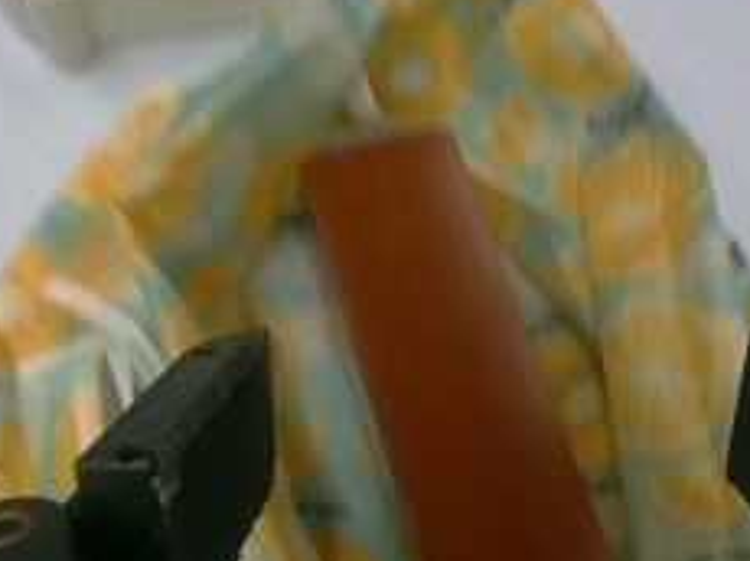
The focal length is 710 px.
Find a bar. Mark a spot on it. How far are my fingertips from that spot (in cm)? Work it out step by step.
Where the fingertips would meet: at (488, 386), depth ≈ 11.2 cm
Bar: at (477, 494), depth ≈ 18.3 cm
Forward = object depth - fingertip depth = 18.3 - 11.2 = 7.1 cm
Right of the fingertips ≈ 0.3 cm
Down from the fingertips ≈ 3.2 cm
Distance = √(forward² + right² + down²) = √(7.1² + 0.3² + 3.2²) = 7.8 cm
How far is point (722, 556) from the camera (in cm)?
18.3
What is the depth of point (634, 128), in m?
0.230
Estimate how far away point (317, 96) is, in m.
0.191
